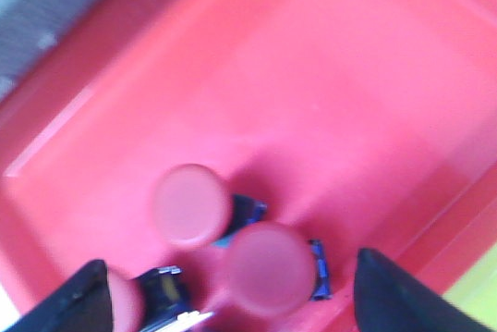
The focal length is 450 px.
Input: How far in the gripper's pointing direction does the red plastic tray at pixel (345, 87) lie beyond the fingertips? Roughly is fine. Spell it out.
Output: Sixteen centimetres.
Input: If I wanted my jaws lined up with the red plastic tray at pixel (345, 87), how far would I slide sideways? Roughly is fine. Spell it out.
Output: Right: seven centimetres.
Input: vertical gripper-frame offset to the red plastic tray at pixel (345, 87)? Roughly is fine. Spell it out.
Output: Up: two centimetres.
